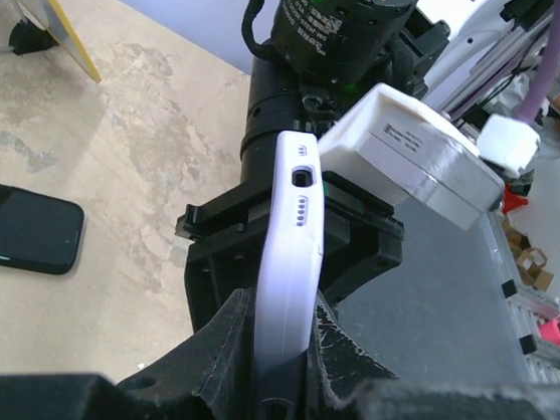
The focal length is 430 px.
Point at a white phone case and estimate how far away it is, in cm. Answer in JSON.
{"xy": [288, 270], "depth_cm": 9.0}
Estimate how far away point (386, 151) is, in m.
0.157
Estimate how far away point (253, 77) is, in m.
0.257
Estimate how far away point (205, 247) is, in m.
0.224
